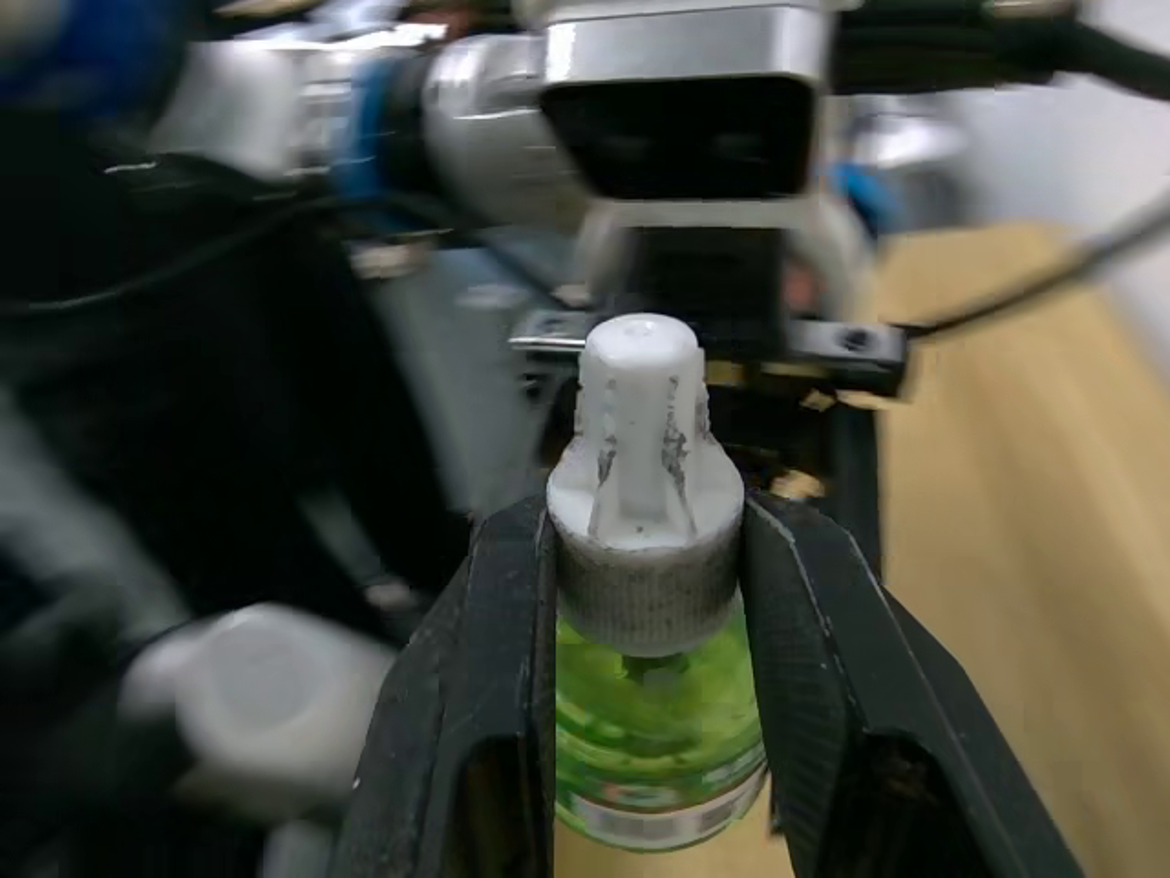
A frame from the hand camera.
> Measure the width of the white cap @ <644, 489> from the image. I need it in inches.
0.9 inches
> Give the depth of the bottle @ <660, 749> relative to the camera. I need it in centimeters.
10.2 centimeters
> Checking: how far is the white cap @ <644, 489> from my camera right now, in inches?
3.3 inches
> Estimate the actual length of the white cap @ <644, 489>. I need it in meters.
0.043 meters
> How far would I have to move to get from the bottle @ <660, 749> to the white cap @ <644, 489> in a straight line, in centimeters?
4.2 centimeters
